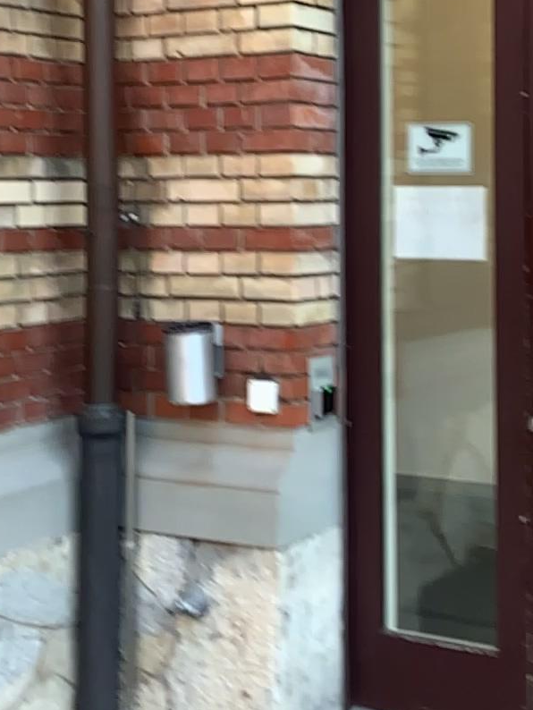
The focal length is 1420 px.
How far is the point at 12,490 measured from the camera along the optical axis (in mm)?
4105

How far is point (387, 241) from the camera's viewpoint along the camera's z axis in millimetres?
4164

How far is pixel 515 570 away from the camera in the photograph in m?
3.98

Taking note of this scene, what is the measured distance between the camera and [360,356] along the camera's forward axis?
424 cm

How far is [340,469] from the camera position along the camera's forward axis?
4234 millimetres

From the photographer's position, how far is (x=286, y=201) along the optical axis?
3.98 metres

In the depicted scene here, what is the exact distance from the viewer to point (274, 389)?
4013 mm

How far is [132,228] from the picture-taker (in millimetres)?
4240

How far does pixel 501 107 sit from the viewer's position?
3859 millimetres
